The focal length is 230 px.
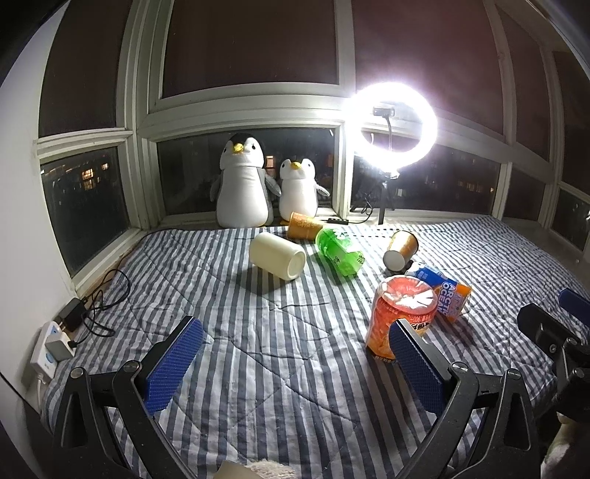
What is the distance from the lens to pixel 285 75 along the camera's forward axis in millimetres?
569

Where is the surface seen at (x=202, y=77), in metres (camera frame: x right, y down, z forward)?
(-0.308, -0.577, 0.540)

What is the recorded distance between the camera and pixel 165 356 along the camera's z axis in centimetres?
7.7

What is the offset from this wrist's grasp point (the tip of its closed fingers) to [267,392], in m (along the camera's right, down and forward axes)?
(-0.034, 0.138, 0.109)

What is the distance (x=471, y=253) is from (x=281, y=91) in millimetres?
762

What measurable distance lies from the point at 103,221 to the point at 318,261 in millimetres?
690

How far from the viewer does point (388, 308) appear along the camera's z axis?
9.64 inches

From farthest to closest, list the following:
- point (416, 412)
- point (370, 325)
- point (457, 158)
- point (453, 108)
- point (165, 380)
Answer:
1. point (457, 158)
2. point (453, 108)
3. point (370, 325)
4. point (416, 412)
5. point (165, 380)

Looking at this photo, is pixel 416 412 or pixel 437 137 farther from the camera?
pixel 437 137

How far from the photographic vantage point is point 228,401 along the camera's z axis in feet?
0.73

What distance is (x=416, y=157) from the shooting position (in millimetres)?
581

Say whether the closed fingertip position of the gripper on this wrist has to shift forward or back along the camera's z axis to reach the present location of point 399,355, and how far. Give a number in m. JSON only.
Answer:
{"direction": "back", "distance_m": 0.033}

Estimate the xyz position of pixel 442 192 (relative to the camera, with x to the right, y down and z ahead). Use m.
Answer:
(0.644, -0.261, 0.828)

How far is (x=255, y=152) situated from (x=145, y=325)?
0.53m

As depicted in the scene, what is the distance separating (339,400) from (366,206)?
25.93 inches

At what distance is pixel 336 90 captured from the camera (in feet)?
1.92

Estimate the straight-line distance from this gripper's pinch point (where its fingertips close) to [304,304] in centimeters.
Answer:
26.5

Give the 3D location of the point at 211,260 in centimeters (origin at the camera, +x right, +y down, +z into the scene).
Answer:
(-20.3, 2.2, 51.7)

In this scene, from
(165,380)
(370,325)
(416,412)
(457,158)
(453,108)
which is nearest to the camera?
(165,380)

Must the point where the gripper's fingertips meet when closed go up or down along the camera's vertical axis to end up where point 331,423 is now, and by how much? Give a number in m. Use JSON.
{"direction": "down", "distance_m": 0.159}

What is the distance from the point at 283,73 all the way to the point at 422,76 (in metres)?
0.53

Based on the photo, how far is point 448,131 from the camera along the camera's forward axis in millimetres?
649

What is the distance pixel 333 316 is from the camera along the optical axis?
1.185 feet

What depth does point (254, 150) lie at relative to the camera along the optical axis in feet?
2.00

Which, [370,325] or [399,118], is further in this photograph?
[399,118]

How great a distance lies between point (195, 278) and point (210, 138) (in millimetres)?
510

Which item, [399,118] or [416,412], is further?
[399,118]
